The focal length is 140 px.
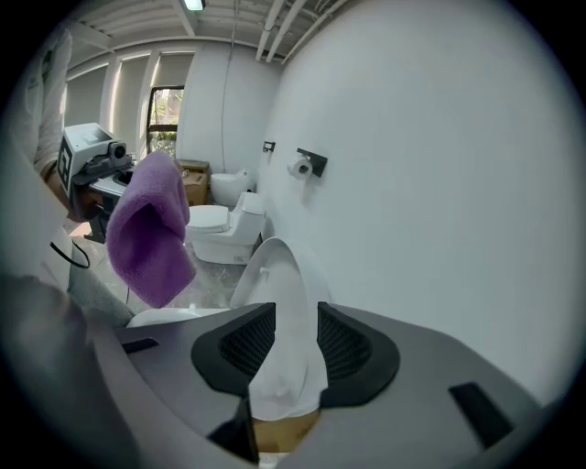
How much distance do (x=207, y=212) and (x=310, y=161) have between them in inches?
38.25

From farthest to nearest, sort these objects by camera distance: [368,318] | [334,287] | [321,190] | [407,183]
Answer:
[321,190] → [334,287] → [407,183] → [368,318]

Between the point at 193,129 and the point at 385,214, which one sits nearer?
the point at 385,214

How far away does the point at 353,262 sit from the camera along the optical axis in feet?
1.438

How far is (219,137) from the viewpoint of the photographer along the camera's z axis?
1.991 m

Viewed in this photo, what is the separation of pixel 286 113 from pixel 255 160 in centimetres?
141.1

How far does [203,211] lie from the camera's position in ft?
3.594

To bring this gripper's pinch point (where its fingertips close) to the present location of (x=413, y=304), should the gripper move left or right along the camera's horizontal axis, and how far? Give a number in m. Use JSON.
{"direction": "right", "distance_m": 0.298}

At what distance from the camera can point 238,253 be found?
4.137 feet

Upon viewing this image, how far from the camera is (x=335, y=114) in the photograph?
0.515 metres

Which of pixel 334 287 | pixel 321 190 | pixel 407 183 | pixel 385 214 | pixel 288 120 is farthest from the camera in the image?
pixel 288 120

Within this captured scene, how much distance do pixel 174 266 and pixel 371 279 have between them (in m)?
0.447

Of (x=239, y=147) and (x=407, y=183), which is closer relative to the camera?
(x=407, y=183)

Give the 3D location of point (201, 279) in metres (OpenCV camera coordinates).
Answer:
(-0.778, 0.378, 1.043)

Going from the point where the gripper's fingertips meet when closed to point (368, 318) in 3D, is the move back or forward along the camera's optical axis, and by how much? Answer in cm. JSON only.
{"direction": "back", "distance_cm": 3.3}

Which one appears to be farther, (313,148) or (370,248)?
(313,148)

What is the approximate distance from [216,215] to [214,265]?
47.6cm

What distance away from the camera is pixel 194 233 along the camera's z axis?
962mm

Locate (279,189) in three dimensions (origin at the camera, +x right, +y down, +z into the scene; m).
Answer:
(-0.108, -0.402, 1.153)

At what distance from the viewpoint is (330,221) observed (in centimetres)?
55.5

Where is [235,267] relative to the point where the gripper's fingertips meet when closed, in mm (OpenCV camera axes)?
(-540, 257, 1164)

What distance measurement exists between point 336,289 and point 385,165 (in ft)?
1.490

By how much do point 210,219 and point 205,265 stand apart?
46.0cm

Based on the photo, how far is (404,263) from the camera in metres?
0.287

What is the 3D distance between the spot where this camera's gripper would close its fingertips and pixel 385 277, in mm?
350

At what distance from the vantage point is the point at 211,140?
1.981 m

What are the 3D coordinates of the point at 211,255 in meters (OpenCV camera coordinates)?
(-0.756, 0.178, 1.179)
